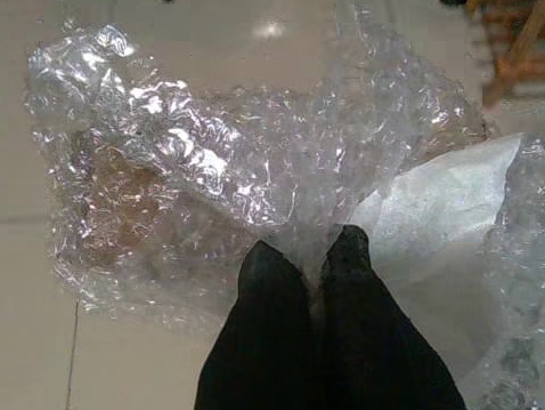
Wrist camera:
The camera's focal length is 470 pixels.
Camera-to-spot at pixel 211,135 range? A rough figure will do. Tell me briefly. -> 11 centimetres or so.
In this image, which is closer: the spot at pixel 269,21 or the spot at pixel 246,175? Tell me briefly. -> The spot at pixel 246,175 is closest.
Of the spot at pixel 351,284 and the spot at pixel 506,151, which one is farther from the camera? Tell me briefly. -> the spot at pixel 506,151
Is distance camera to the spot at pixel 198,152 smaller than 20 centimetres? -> Yep
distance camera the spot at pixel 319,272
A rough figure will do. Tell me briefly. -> It's roughly 9 centimetres from the lens.
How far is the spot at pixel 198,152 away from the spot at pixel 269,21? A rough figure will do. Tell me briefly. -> It's about 87 centimetres.
